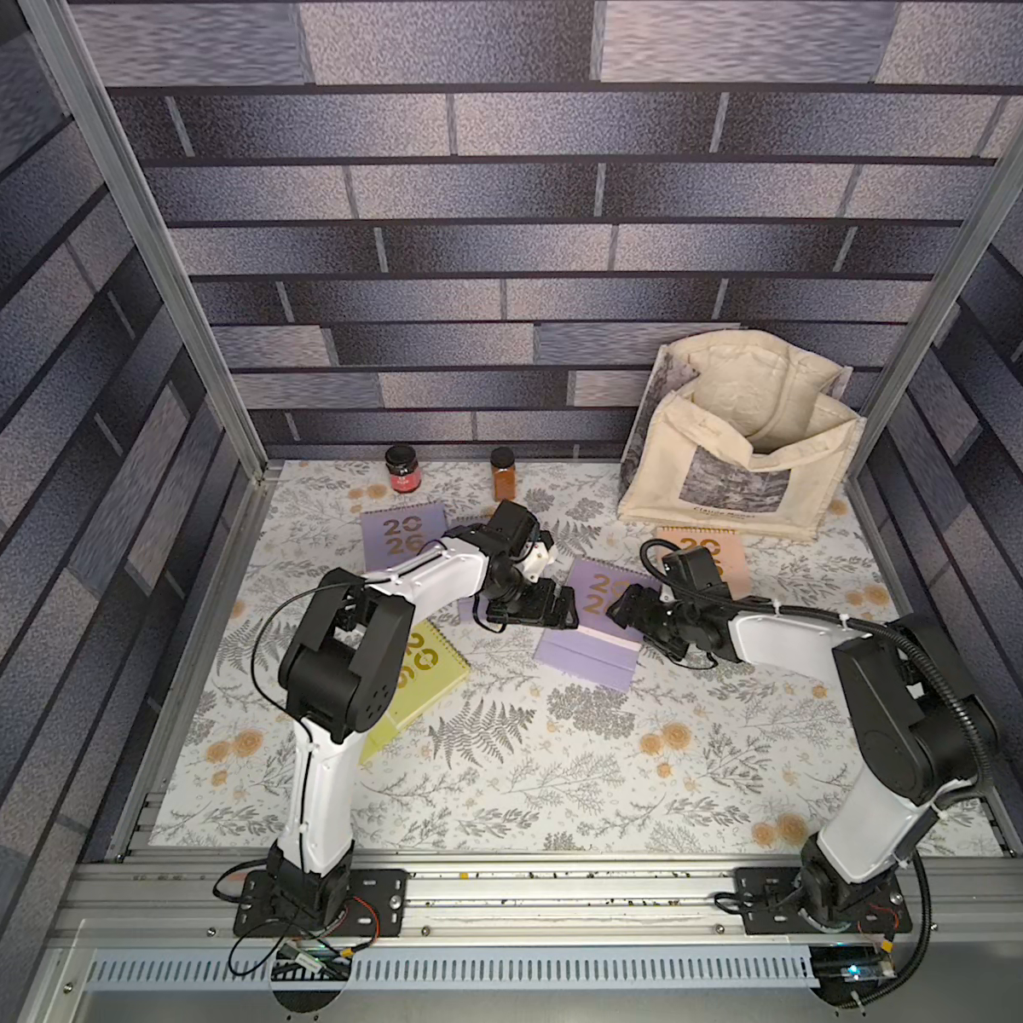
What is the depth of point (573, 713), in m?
0.912
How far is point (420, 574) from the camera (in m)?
0.633
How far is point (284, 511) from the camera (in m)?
1.161
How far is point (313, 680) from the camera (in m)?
0.553
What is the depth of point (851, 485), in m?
1.272
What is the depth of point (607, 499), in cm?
118.0
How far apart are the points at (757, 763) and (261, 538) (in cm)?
89.7
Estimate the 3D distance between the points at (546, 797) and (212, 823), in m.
0.445
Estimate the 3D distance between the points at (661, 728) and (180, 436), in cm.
88.6
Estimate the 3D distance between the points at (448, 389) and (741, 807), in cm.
82.5
